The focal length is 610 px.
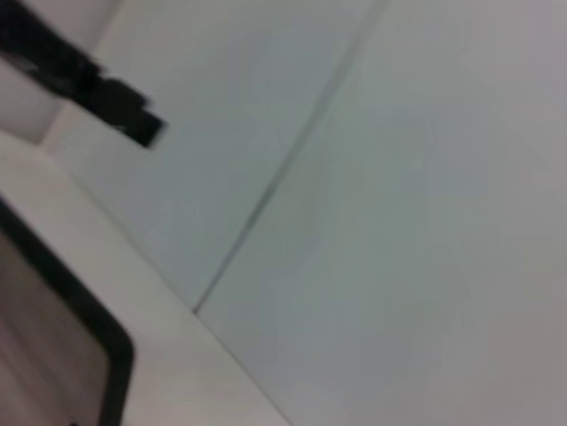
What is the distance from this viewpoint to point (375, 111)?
20.13 inches

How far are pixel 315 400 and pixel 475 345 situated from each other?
0.138 m

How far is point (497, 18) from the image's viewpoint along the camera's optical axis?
0.464m

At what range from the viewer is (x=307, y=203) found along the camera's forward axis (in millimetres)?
532

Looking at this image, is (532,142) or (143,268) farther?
(143,268)

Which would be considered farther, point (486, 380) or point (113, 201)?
point (113, 201)

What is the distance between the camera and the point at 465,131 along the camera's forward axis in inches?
18.05

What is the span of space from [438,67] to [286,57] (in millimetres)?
160

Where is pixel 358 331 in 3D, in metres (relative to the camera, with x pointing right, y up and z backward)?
(0.059, -0.092, -0.476)

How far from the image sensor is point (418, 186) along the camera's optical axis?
472mm

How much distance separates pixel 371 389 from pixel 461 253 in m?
0.123

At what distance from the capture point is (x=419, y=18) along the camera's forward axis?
0.505 meters

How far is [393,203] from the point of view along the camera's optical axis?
1.579ft

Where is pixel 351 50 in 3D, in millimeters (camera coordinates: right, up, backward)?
(60, 143, -540)

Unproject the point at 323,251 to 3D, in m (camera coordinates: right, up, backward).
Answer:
(0.033, -0.032, -0.511)

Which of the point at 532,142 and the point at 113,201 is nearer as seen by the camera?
the point at 532,142

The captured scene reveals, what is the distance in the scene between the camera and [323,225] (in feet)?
1.695

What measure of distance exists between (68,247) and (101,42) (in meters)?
0.314

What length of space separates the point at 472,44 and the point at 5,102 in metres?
0.587

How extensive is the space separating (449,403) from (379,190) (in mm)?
169

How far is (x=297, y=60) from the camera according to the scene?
0.576 metres
